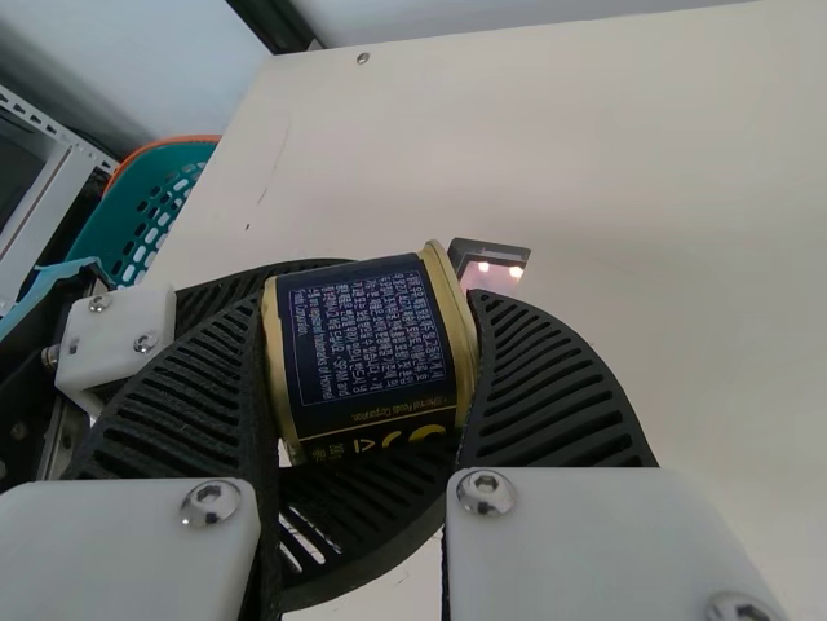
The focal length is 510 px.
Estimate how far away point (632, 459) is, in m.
0.077
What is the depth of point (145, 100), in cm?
101.0
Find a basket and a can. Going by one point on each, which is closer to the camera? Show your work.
Basket: pixel (147, 190), depth ≈ 80.2 cm
Can: pixel (375, 355), depth ≈ 10.9 cm
Depths: 10.9 < 80.2
Closer to the camera: can
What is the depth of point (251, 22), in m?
0.562
